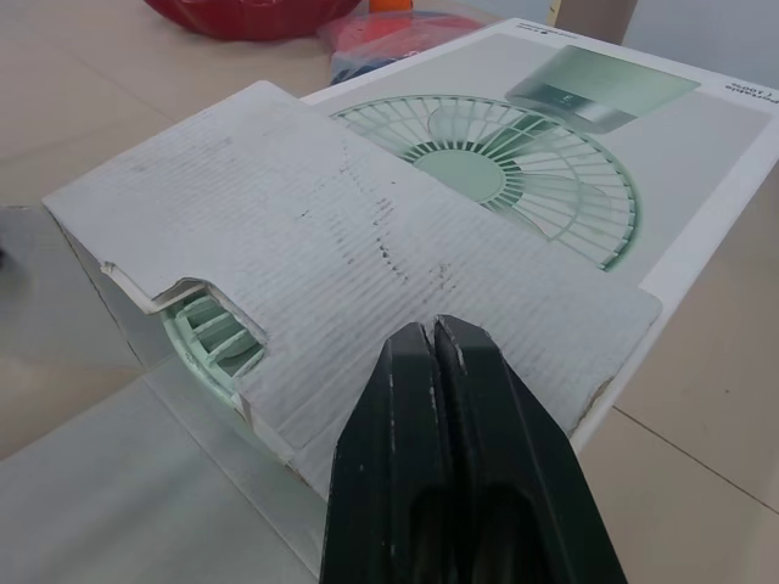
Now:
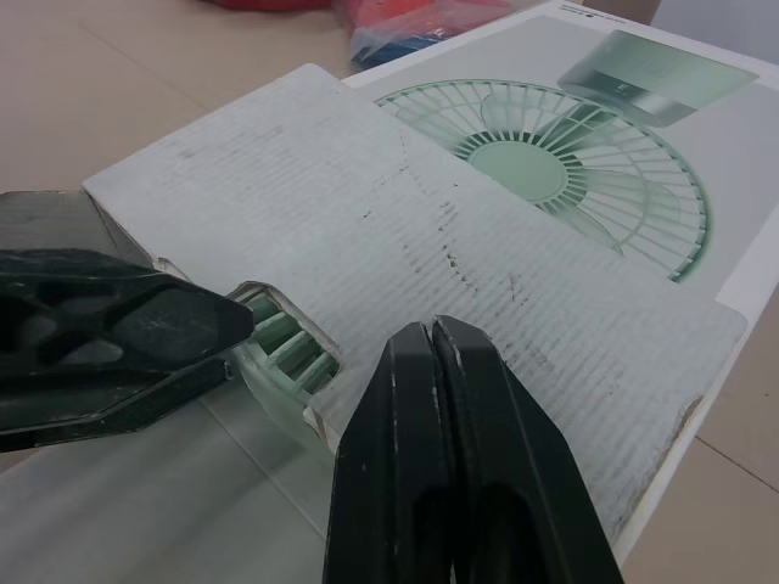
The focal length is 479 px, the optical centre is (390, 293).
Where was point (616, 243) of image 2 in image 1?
[546, 239]
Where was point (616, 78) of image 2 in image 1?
[562, 90]
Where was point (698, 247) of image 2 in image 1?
[624, 242]
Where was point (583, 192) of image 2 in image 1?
[519, 194]
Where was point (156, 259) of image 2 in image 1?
[103, 263]
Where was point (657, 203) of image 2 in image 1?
[590, 203]
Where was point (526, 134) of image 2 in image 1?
[469, 143]
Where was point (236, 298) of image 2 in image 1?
[176, 296]
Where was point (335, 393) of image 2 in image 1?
[260, 377]
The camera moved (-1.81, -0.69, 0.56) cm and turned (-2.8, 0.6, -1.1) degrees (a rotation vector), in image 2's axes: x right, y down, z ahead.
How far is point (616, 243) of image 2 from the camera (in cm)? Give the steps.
In image 1: (546, 239)
Lens distortion: small
Corrected for the turn = (546, 239) rotated by (2.8, -0.6, 1.1) degrees = (543, 218)
Parallax in x = 543 − 616 = -73 px
Pixels from centre = 543 − 390 = 153 px
Depth = (focal length × move right − pixels from centre × move ahead) ÷ parallax = (479 × (-1.81) − 153 × 0.56) ÷ (-73) = (-866.99 − 85.68) ÷ (-73) = -952.67 ÷ (-73) = 13.1 cm
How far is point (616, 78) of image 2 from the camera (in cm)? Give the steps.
In image 1: (562, 90)
Lens distortion: small
Corrected for the turn = (562, 90) rotated by (2.8, -0.6, 1.1) degrees = (564, 66)
Parallax in x = 564 − 616 = -52 px
Pixels from centre = 564 − 390 = 174 px
Depth = (focal length × move right − pixels from centre × move ahead) ÷ parallax = (479 × (-1.81) − 174 × 0.56) ÷ (-52) = (-866.99 − 97.44) ÷ (-52) = -964.43 ÷ (-52) = 18.5 cm
